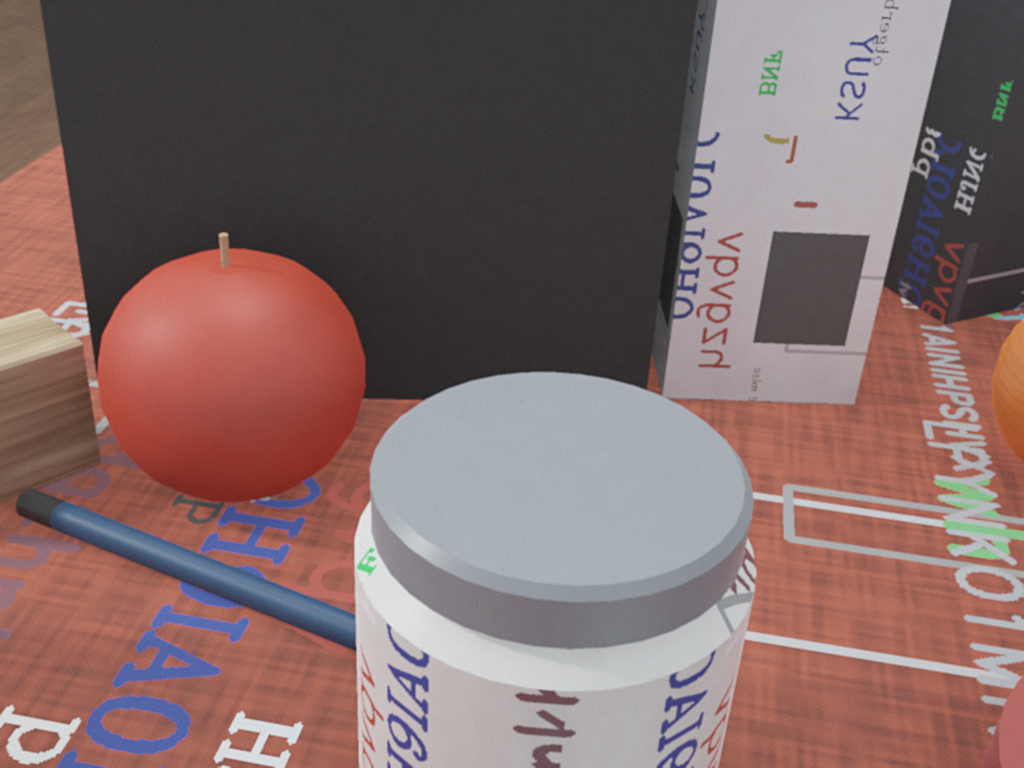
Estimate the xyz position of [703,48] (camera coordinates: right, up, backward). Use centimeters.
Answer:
(6.3, 11.1, -38.9)

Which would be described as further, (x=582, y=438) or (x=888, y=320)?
(x=888, y=320)

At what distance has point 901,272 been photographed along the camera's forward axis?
0.527m

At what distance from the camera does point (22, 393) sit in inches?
14.14

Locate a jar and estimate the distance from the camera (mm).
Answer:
(551, 580), 205 mm

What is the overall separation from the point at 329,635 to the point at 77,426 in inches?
4.69

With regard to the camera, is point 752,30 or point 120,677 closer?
point 120,677

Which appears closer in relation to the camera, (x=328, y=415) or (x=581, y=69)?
(x=328, y=415)

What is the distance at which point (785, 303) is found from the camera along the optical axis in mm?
425

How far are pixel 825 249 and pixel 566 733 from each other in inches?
9.78

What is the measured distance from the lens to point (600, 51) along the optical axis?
37.2cm

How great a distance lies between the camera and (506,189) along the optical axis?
394 millimetres

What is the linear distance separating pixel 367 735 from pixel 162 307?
0.489 feet

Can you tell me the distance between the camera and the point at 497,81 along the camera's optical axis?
0.375 metres

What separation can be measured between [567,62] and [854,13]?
0.301ft

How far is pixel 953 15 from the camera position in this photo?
474 millimetres

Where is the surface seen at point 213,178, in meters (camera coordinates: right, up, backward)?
(-0.098, 0.067, -0.387)

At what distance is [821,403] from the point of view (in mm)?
448
